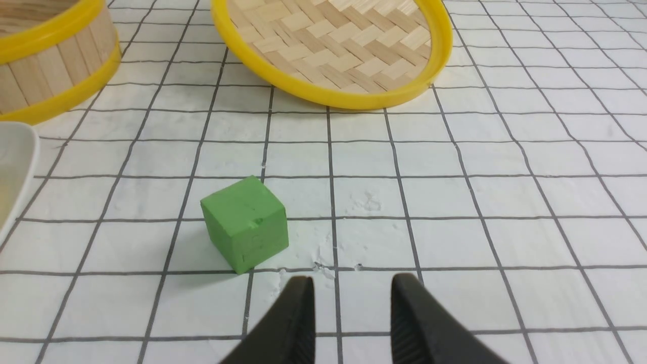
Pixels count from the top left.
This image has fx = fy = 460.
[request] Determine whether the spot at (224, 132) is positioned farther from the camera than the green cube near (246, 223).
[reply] yep
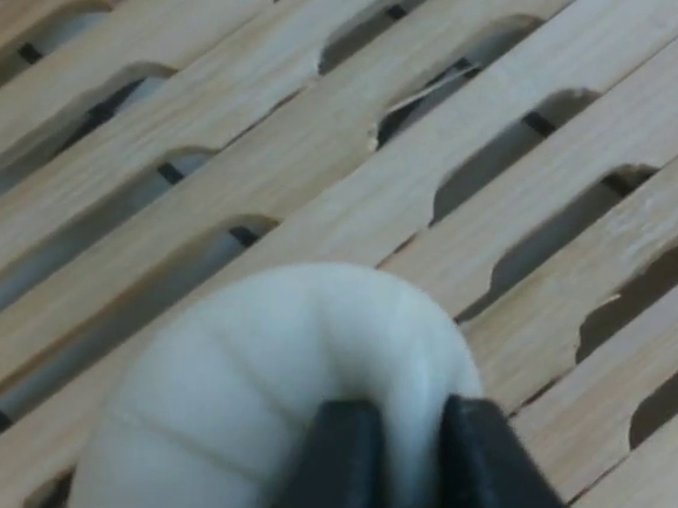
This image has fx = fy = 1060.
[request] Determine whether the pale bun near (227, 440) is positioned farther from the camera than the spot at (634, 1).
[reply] nope
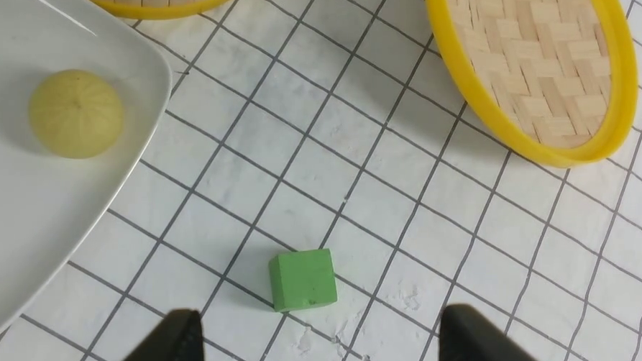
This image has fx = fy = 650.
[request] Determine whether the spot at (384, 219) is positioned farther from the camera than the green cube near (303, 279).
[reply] yep
